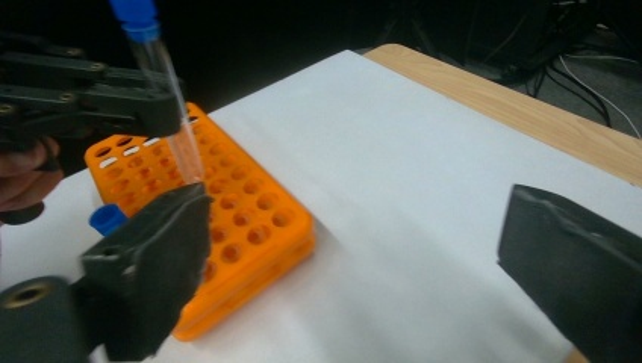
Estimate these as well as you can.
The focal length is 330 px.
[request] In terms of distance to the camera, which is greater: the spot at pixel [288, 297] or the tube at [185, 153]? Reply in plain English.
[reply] From the camera's viewpoint, the farther of the spot at pixel [288, 297] and the tube at [185, 153] is the spot at pixel [288, 297].
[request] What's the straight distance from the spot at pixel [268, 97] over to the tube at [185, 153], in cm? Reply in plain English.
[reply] Going straight from the spot at pixel [268, 97] to the tube at [185, 153] covers 29.0 centimetres.
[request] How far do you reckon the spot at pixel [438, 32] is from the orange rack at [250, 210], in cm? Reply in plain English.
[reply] The segment joining the spot at pixel [438, 32] and the orange rack at [250, 210] has a length of 142.3 centimetres.
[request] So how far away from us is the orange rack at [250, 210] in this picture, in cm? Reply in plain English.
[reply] The orange rack at [250, 210] sits 25.9 centimetres from the camera.
